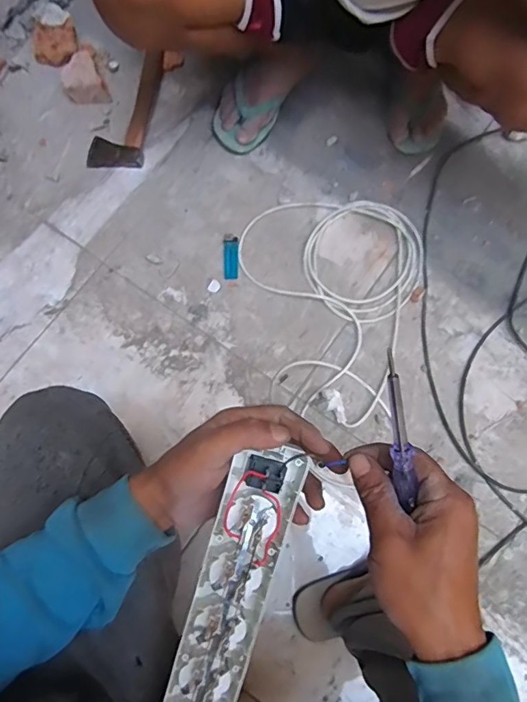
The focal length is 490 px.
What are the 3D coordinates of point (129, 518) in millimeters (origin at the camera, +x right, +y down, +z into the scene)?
(-103, 129, 368)

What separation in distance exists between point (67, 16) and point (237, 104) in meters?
0.359

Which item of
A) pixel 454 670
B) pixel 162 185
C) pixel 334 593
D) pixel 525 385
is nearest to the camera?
pixel 454 670

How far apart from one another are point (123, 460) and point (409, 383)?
0.524 metres

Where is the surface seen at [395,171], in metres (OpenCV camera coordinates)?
(0.237, -0.318, 0.923)

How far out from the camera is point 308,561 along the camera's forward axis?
71.9 cm

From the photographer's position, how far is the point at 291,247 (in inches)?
34.17

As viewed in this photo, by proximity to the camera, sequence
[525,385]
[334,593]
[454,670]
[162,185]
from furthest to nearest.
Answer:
[162,185]
[525,385]
[334,593]
[454,670]

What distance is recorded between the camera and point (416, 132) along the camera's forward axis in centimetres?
92.7

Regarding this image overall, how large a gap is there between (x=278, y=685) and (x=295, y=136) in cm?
91.0

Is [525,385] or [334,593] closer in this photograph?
[334,593]

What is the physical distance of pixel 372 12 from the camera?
72.2 centimetres

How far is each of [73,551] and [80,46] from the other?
939mm

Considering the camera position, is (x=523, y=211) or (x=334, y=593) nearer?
(x=334, y=593)

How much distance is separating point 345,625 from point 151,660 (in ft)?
0.972

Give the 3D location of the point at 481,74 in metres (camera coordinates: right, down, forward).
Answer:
(0.274, -0.344, 0.657)

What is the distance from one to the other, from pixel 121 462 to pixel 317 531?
407mm

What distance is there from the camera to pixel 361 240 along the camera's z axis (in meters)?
0.883

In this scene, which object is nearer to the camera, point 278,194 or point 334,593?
point 334,593

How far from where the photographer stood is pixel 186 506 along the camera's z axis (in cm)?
35.9

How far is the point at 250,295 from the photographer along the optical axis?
846mm

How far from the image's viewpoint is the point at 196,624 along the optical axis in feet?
1.192

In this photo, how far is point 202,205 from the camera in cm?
89.8
